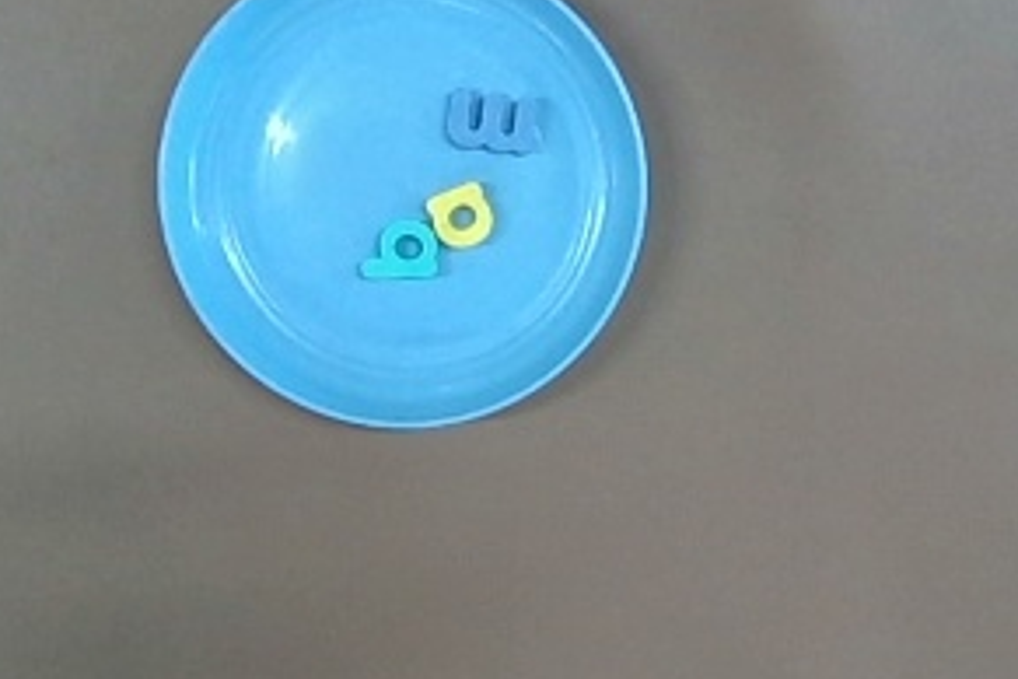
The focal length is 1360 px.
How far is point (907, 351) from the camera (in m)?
0.58
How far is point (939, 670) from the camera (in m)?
0.60
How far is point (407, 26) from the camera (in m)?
0.56
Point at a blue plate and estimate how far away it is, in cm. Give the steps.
Location: (278, 320)
Opposite edges: (155, 185), (648, 185)
Size in pixels = 648 − 155 = 493 px
Physical size ≈ 20.0 cm
Distance from the camera = focal length × physical size ÷ size in pixels = 1360 × 20.0 ÷ 493 = 55.2 cm
